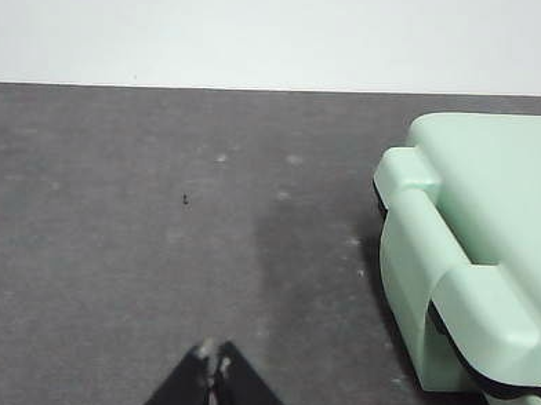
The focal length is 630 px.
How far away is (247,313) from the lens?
0.35 metres

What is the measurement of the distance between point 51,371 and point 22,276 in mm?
89

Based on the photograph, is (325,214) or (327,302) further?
(325,214)

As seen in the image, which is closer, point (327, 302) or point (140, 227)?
point (327, 302)

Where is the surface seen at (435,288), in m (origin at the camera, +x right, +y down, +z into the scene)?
(0.071, 0.037, 0.278)

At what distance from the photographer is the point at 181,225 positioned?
17.25 inches

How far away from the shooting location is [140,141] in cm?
56.9

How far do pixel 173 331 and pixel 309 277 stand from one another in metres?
0.10

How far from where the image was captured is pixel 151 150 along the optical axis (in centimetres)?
55.0

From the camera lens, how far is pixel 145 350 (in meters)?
0.32

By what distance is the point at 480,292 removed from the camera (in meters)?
0.26

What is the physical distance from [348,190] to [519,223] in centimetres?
22.1

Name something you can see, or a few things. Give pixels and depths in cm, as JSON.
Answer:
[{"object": "cooker", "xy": [534, 296], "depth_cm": 24.9}]

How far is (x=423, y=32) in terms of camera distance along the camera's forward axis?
2.340ft

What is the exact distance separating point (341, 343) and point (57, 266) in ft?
0.59

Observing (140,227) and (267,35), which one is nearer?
(140,227)

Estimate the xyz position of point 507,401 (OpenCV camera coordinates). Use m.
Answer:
(0.093, 0.079, 0.258)

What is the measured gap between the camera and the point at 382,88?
0.74m
